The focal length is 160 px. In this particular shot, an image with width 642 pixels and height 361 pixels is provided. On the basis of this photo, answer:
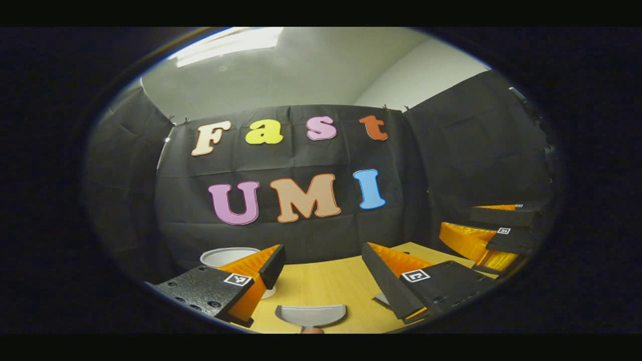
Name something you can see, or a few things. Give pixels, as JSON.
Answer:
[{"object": "dustpan", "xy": [311, 315]}]

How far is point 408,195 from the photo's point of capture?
0.766m

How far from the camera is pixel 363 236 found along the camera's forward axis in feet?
2.360

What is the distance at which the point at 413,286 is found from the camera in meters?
0.054
